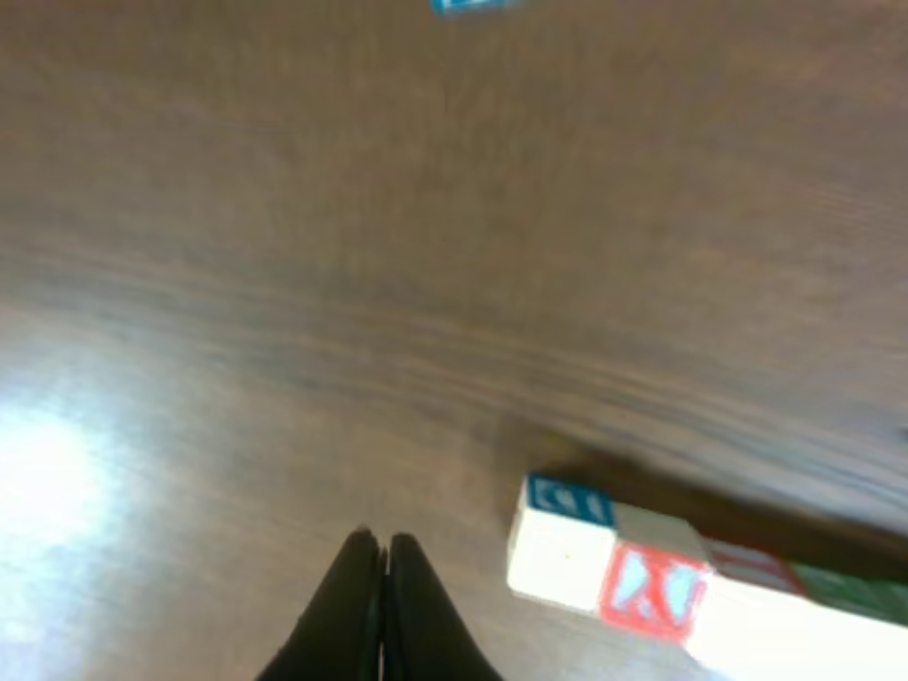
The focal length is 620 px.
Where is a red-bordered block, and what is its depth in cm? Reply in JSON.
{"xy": [655, 585], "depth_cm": 19.3}
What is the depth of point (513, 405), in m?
0.224
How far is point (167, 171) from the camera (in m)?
0.238
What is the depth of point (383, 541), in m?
0.245
